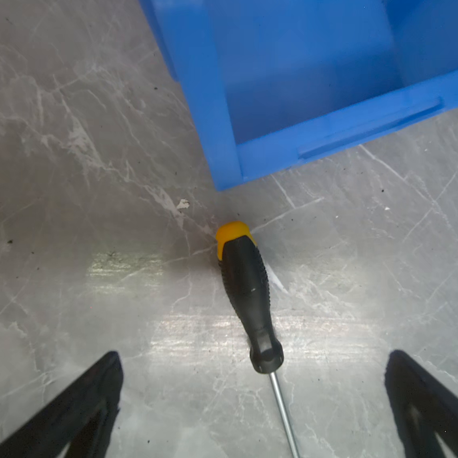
Relative to the bin @ (309, 65), is the gripper on the right or the left in this photo?
=> Left
The bin @ (309, 65) won't move. To reach it, does the screwdriver @ (243, 269) go up or down in the image?
=> Up
In the image, going from the thin silver shaft @ (275, 382) to the screwdriver @ (243, 269), is the direction up or down?
=> Up
Determine whether the thin silver shaft @ (275, 382) lies to the right or left of the gripper in image coordinates.
=> Right
